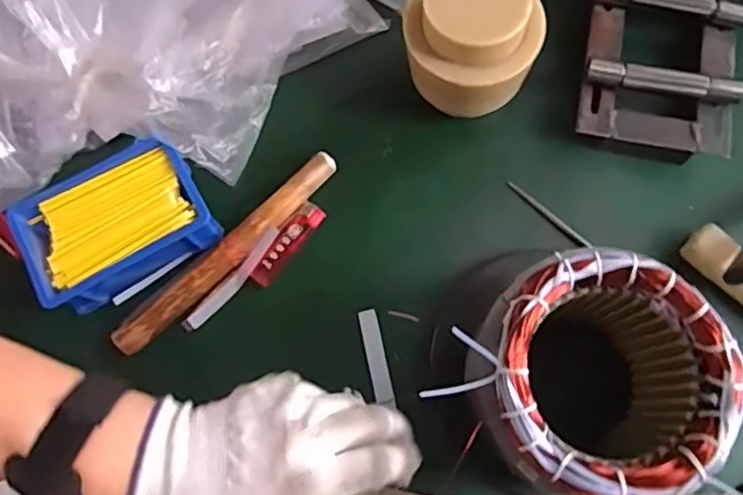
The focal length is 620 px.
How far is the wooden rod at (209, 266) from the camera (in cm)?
53.8
